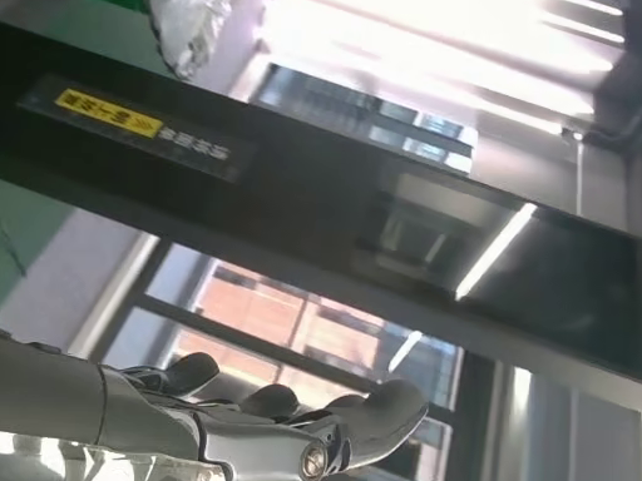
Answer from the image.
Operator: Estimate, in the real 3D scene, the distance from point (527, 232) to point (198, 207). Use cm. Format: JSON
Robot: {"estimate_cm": 25.4}
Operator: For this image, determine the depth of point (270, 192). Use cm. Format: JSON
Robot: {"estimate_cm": 41.2}
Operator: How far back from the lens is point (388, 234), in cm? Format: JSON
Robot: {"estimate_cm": 40.9}
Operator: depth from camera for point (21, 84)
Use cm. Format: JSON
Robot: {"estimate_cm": 42.9}
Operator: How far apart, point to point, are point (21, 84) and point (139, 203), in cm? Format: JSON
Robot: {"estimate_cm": 15.9}
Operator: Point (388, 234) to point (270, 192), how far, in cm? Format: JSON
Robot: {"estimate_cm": 9.4}
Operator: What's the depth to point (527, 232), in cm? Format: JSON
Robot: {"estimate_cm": 43.6}
